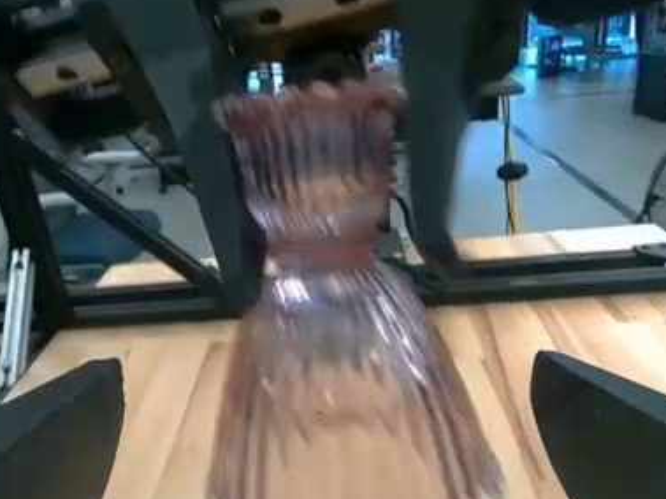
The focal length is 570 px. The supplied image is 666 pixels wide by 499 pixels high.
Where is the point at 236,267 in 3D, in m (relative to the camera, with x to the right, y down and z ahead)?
(-0.019, 0.004, 0.112)

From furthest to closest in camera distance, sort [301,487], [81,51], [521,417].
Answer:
1. [521,417]
2. [81,51]
3. [301,487]

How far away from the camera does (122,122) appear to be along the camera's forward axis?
17.4 centimetres

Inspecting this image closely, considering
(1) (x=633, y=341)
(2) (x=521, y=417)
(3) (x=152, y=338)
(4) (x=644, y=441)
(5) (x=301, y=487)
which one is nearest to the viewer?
(4) (x=644, y=441)

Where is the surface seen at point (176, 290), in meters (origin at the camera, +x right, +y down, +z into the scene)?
(-0.190, 0.050, 0.674)

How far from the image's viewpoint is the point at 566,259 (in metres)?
0.685

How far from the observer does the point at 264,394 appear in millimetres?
109

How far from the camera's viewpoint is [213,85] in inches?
4.84

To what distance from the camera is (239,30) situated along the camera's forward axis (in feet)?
0.496

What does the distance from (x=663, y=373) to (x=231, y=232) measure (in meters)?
0.512

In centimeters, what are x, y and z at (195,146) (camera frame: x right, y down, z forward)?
(-2.9, -2.1, 11.7)

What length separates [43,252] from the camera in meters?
0.612

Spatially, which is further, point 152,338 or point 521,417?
point 152,338

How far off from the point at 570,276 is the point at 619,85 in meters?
5.482

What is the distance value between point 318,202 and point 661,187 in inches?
108.61

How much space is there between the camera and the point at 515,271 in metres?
0.676

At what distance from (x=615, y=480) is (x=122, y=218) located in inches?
22.95

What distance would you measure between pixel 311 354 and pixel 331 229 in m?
0.024

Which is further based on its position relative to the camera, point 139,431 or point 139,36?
point 139,431

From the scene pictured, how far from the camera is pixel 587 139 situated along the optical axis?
4218 mm

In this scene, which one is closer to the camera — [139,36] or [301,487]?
[301,487]

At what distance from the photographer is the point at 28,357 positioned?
1.958ft

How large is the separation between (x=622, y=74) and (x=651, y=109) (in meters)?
1.070
